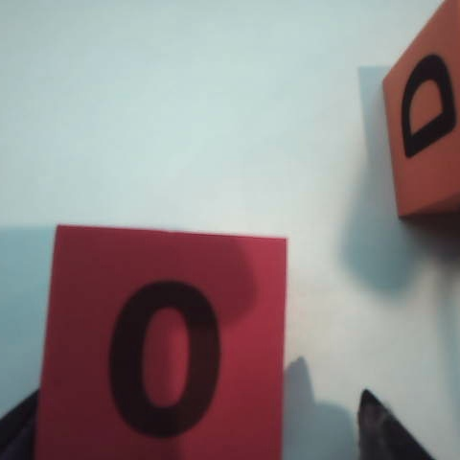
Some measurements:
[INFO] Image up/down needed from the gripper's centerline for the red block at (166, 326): Up.
